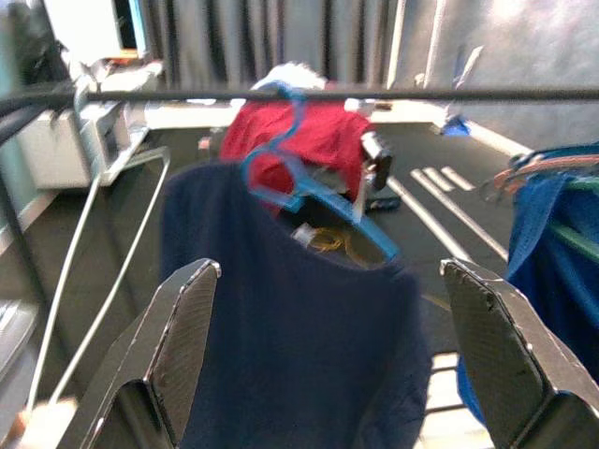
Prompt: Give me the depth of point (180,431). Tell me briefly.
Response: Point (180,431) has a depth from the camera of 0.076 m.

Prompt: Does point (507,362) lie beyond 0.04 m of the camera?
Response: yes

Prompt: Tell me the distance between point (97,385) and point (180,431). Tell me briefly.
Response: The distance from point (97,385) to point (180,431) is 0.020 m.

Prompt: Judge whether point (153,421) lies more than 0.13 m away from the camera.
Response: no

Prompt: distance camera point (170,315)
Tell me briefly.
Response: The estimated depth of point (170,315) from the camera is 0.079 m.

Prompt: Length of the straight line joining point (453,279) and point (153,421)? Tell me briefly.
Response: The distance separating point (453,279) and point (153,421) is roughly 0.079 m.

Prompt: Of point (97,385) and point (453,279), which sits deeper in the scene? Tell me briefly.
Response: Of point (97,385) and point (453,279), the camera is farther from point (453,279).

